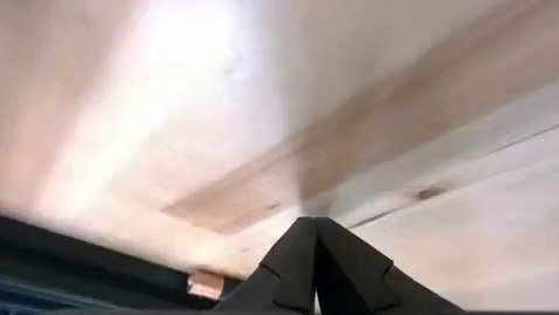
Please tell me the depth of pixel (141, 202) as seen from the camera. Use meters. 0.111 meters
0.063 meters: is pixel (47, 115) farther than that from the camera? yes
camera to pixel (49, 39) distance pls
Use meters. 0.062 meters
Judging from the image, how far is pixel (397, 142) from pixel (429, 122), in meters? 0.008 meters
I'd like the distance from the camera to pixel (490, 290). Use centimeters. 15.0 centimeters
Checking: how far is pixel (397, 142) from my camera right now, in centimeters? 7.6 centimeters
